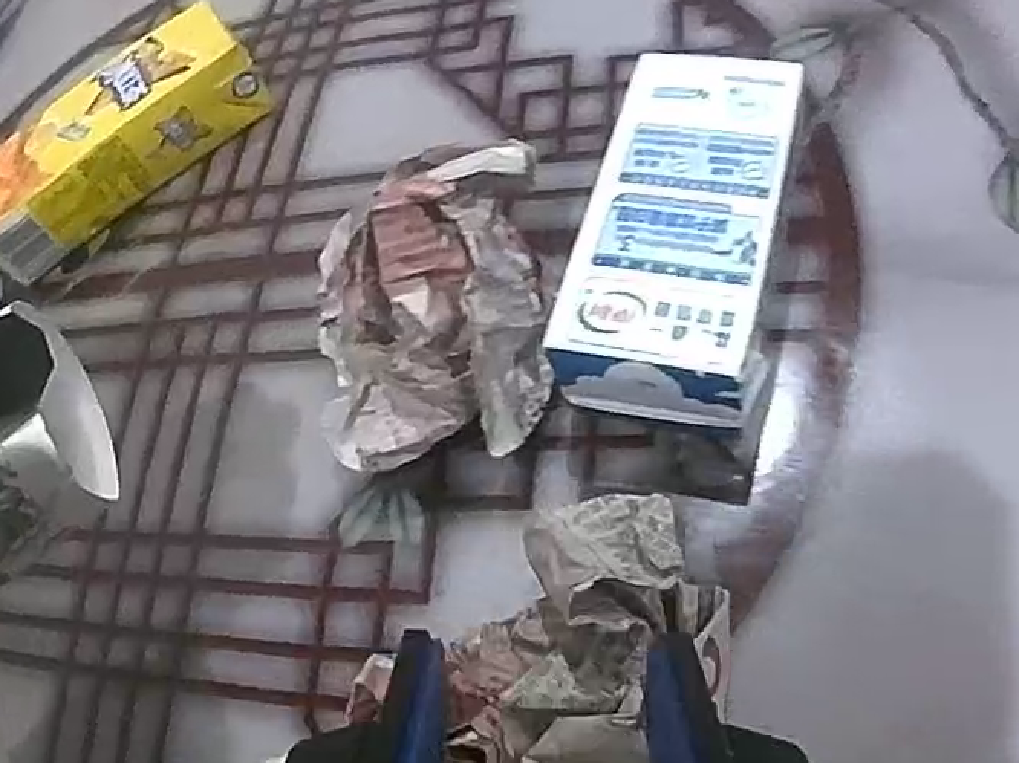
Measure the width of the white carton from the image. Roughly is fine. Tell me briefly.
2 inches

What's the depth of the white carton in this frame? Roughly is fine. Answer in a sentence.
I'd say 9 inches.

